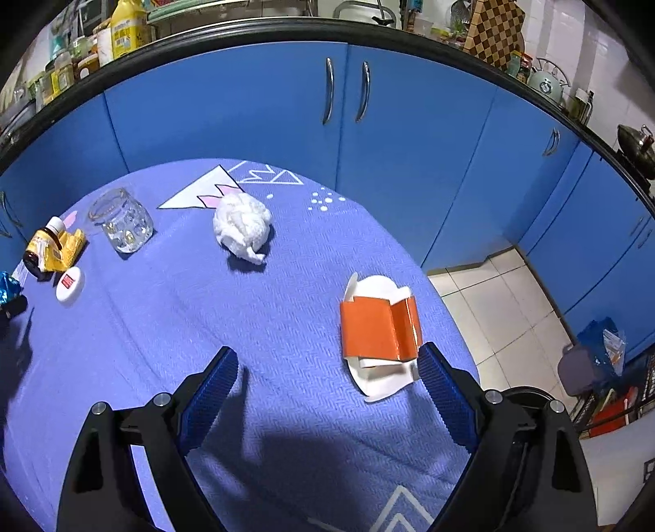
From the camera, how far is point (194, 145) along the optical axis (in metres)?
0.314

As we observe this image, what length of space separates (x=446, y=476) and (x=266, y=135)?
1.483 ft

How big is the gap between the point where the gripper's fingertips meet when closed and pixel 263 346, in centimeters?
4.2

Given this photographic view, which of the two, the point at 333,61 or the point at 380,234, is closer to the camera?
the point at 380,234

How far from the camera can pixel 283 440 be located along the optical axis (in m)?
0.111

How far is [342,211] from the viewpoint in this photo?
21.8 centimetres

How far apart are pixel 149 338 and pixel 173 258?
0.070 metres

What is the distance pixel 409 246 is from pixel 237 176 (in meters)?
0.610

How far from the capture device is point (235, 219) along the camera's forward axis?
0.166 m

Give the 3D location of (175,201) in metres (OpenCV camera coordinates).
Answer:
(-0.159, -0.079, 0.219)

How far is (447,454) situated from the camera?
0.351 ft

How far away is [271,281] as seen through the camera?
0.171m

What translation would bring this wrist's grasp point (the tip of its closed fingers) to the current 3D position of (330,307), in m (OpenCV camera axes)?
(0.001, -0.017, 0.033)

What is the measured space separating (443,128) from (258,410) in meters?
0.568

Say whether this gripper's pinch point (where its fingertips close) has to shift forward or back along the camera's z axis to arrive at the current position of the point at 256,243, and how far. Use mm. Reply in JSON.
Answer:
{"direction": "forward", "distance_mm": 37}

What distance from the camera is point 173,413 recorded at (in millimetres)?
64

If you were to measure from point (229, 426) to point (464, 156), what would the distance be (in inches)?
26.34

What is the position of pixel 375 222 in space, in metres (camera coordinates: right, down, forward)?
(0.042, -0.048, 0.214)

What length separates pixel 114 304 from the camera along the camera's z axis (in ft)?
0.477

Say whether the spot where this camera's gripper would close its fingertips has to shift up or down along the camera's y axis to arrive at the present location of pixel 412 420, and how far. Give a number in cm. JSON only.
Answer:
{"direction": "down", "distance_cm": 4.5}

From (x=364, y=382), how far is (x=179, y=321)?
12.4 cm

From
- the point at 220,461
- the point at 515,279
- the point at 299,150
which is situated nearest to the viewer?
the point at 220,461

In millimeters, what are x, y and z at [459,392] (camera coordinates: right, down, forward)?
(47, 40, 73)

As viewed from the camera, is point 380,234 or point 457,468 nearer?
point 457,468

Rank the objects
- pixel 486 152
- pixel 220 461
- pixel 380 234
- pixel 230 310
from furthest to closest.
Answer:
pixel 486 152
pixel 380 234
pixel 230 310
pixel 220 461

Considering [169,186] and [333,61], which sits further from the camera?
[333,61]

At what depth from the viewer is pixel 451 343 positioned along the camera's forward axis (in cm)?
15.1
